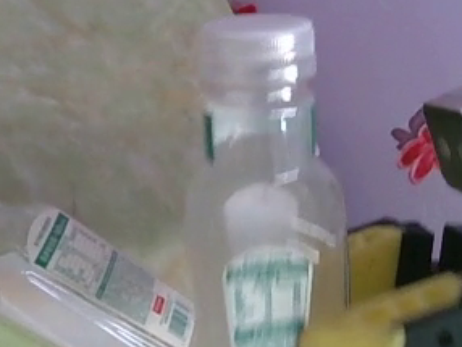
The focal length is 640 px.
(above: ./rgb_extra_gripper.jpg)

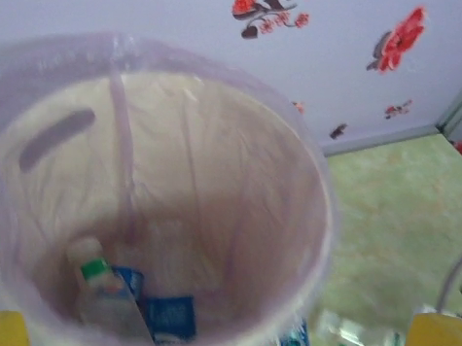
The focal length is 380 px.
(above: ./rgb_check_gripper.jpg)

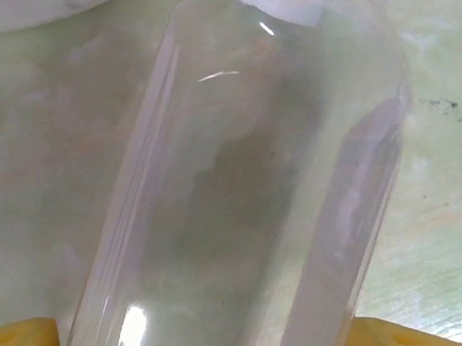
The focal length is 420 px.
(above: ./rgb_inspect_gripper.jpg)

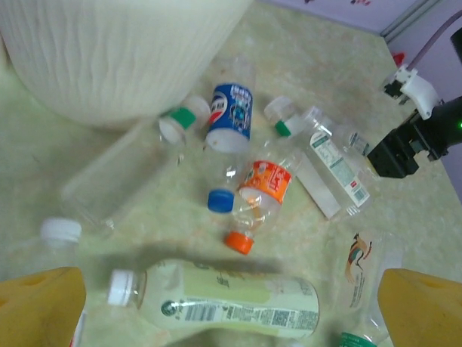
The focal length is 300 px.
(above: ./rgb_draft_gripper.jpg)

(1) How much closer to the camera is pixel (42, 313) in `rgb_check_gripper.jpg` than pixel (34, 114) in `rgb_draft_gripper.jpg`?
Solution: 0.122 m
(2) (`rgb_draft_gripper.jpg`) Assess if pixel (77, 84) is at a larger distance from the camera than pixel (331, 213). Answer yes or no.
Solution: No
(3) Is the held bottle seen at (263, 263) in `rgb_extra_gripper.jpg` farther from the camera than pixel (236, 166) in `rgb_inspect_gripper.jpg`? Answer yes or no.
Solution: Yes
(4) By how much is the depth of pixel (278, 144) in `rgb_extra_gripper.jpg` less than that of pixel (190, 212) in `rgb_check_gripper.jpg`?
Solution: 0.292 m
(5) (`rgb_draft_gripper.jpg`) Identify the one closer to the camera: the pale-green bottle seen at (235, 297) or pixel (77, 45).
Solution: Pixel (77, 45)
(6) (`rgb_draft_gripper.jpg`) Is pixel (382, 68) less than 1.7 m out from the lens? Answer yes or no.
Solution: Yes
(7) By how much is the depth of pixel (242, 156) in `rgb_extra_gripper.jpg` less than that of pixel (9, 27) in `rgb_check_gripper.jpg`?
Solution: 0.178 m
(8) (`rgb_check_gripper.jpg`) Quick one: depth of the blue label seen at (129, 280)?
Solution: 0.466 m
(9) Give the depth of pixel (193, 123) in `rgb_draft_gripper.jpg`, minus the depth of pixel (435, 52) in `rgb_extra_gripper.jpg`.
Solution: -0.380 m
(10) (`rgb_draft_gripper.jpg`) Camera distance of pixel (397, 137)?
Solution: 0.391 m
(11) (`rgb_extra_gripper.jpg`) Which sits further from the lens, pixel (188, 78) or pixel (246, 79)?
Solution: Pixel (188, 78)
